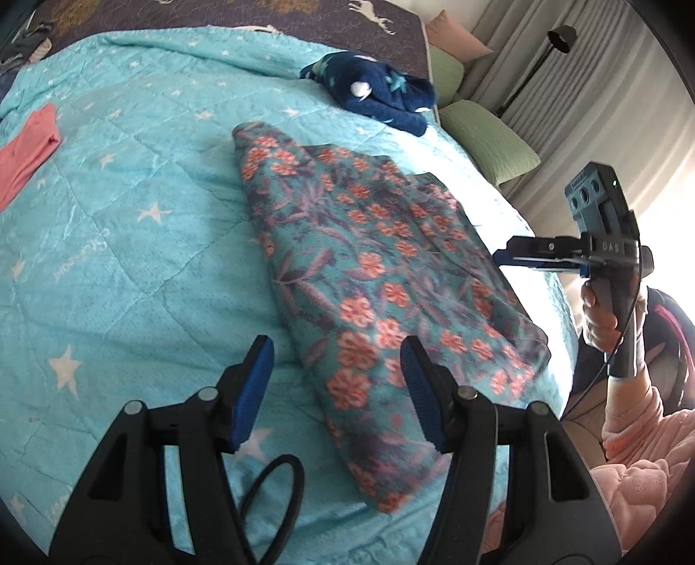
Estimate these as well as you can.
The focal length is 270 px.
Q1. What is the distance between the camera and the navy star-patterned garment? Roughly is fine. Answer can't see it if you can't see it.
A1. 0.37 m

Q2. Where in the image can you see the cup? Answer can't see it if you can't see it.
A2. can't see it

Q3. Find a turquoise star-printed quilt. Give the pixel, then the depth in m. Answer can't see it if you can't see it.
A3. <130, 225>, 0.14 m

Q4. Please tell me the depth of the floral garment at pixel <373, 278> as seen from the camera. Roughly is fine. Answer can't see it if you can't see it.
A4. 0.15 m

